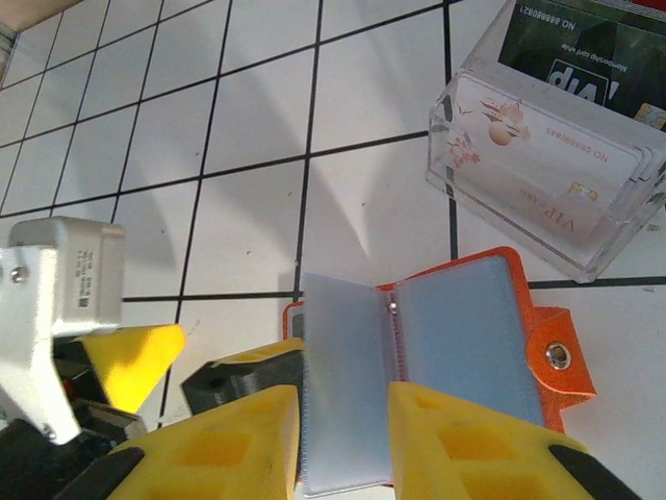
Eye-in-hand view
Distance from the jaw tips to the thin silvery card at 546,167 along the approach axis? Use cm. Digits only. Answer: 11.4
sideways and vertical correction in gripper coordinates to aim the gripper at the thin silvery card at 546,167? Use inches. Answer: 3.7 to the right; 1.0 up
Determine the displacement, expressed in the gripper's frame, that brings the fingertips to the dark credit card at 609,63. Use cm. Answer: 11.4 to the right; 6.8 up; 12.1 forward
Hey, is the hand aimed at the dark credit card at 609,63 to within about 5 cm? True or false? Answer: false
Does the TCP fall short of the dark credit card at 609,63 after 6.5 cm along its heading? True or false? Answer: true
